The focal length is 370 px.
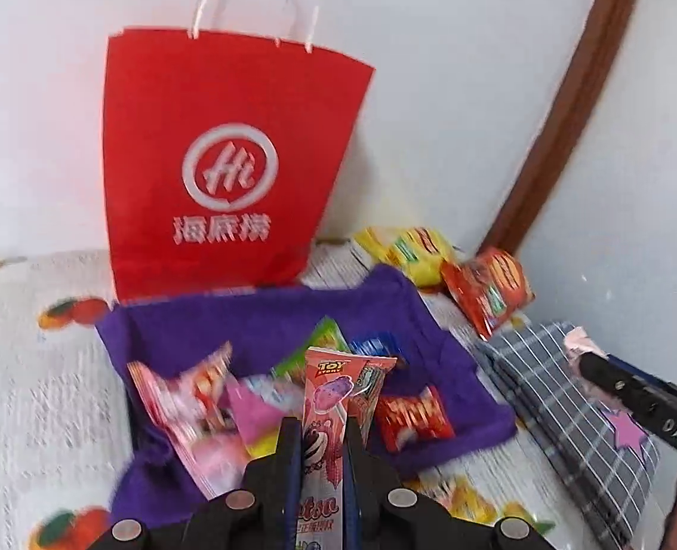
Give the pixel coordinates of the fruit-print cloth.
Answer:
[6, 428]

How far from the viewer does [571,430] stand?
0.338 meters

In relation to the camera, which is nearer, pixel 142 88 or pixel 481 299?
pixel 142 88

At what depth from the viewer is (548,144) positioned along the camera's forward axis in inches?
23.32

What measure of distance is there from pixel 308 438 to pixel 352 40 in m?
0.434

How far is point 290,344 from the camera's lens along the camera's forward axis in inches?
14.08

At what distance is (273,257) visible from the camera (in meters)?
0.397

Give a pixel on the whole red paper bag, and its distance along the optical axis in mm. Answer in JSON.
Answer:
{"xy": [228, 171], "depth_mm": 303}

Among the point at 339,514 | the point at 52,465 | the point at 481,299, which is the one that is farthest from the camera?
the point at 481,299

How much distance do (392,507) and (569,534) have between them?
0.365m

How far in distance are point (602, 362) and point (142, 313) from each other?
364 mm

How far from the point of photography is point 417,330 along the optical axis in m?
0.417

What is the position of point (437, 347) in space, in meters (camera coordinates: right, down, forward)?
(0.109, 0.077, 0.389)

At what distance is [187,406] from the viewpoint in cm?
22.1

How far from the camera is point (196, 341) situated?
1.042 ft

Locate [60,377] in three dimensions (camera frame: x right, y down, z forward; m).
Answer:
(-0.245, 0.080, 0.246)

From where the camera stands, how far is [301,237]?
39.8cm

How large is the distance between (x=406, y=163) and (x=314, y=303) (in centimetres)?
28.6
